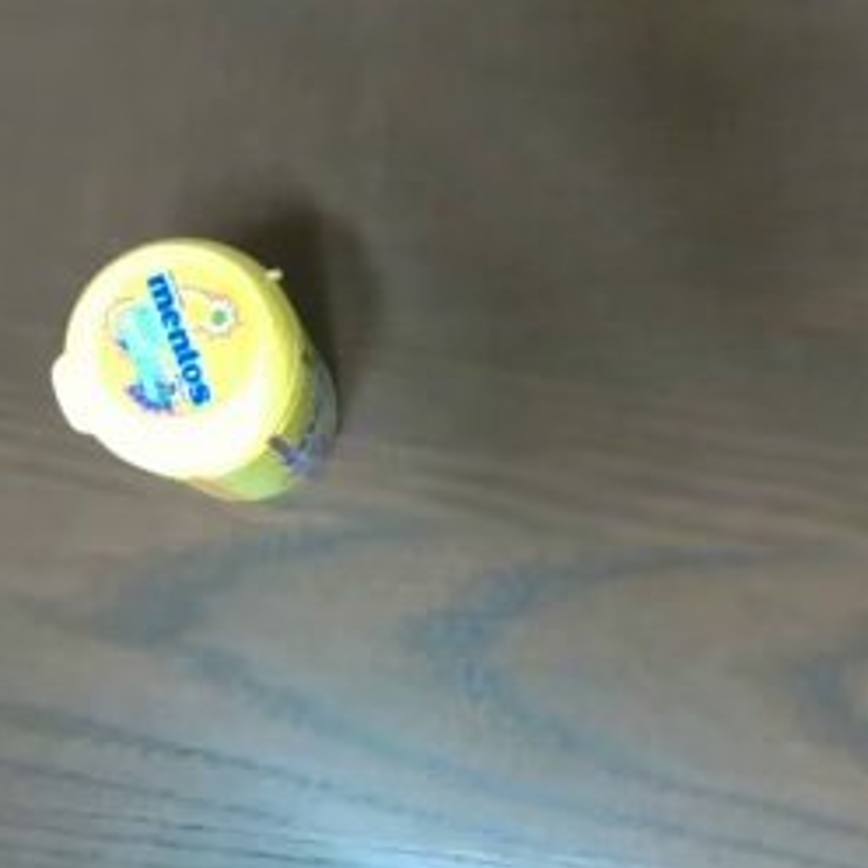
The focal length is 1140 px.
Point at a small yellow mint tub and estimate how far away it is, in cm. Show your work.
Pixel: (190, 369)
Edge pixels: (163, 473), (249, 259)
Size in pixels = sqrt((249 - 163)**2 + (473 - 259)**2) = 231 px
Actual size ~ 5.4 cm
Depth = focal length * actual size / size in pixels = 1140 * 5.4 / 231 = 26.6 cm
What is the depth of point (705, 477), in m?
0.347
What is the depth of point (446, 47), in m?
0.364
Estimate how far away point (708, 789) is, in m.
0.338
